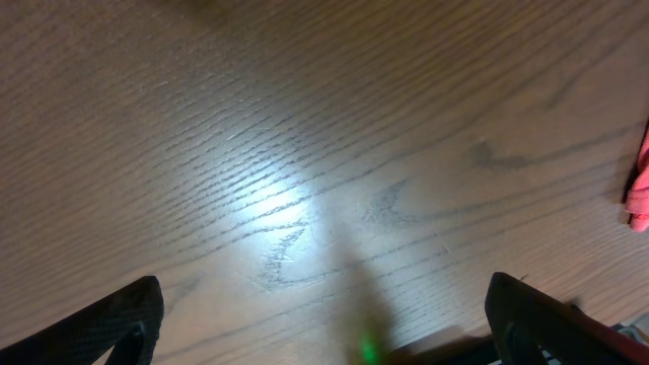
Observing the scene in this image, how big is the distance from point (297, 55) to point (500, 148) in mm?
145

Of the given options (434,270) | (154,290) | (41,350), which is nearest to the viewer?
(41,350)

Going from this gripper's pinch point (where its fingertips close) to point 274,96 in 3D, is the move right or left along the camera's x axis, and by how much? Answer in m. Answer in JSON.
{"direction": "left", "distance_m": 0.026}

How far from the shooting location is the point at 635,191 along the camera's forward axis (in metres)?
0.239

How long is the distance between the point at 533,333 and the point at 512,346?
0.012 m

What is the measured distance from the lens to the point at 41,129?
0.175m

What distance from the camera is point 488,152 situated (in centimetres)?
21.7

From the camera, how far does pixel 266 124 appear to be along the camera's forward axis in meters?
0.190

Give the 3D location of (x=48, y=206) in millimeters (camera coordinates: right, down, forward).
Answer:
(-163, 15, 195)

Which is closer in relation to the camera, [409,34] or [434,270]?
[409,34]

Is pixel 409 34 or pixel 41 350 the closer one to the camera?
pixel 41 350

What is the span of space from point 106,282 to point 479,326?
1.011 ft

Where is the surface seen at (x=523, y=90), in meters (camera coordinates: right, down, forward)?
(0.124, -0.056, 0.201)

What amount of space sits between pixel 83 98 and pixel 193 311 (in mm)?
163

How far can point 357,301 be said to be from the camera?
264mm

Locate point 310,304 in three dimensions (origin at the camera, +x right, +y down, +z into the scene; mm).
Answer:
(-8, 97, 259)

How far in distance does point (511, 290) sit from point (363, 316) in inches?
8.19

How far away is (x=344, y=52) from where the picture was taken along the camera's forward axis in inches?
6.99

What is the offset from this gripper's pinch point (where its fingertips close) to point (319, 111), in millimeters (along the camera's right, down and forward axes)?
(-1, -75, 95)

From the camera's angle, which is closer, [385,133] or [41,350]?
[41,350]

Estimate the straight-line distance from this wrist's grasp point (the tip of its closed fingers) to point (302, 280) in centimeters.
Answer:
15.7

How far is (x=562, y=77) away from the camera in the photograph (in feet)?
0.656

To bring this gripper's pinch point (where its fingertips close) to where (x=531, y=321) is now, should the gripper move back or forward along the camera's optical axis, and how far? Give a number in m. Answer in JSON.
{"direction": "back", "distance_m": 0.021}

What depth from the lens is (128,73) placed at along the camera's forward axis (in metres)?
0.168

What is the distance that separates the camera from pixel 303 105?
188 mm

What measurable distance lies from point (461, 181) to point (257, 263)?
0.503ft

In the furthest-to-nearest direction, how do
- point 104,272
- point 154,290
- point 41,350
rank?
point 104,272 → point 154,290 → point 41,350
